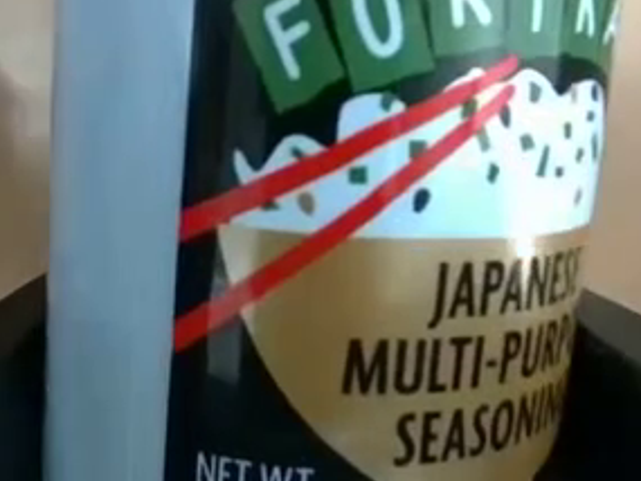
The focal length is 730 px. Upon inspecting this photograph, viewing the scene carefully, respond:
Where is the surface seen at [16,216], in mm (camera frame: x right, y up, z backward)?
(-49, 4, -114)

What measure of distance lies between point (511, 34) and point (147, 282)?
1.50 inches

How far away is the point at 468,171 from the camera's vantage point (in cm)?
6.4

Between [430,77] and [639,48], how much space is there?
0.295 feet

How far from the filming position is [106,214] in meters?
0.066

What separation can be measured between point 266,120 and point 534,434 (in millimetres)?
41

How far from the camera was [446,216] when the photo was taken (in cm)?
6.4

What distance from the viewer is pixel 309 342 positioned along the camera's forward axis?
0.064 metres

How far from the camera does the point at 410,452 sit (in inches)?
2.65

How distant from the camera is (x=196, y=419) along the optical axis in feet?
0.215

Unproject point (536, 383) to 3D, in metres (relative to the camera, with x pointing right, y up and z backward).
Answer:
(0.020, -0.013, -0.075)

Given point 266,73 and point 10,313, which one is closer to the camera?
point 266,73

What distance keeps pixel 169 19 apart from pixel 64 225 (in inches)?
0.94

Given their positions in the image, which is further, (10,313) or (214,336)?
(10,313)

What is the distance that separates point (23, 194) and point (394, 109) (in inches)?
2.95

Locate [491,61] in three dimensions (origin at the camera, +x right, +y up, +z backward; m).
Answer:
(0.014, 0.015, -0.063)

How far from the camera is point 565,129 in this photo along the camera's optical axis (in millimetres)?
70

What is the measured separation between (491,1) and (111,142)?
35mm

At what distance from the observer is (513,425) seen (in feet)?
0.239

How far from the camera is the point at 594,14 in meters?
0.069

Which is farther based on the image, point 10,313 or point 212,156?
point 10,313
